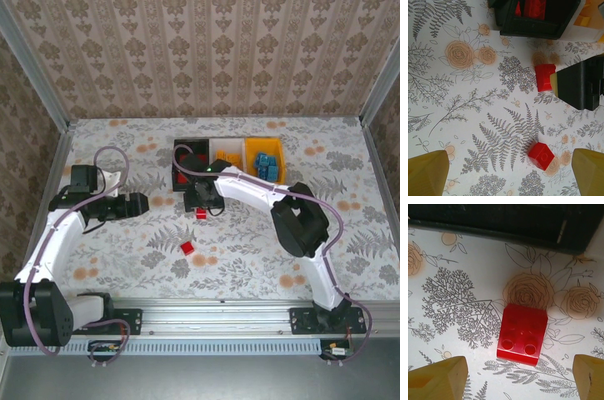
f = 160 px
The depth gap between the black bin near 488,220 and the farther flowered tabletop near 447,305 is 0.057 m.
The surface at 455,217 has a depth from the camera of 0.087 m.
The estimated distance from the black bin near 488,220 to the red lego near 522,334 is 0.074 m.
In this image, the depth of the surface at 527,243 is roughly 0.089 m.
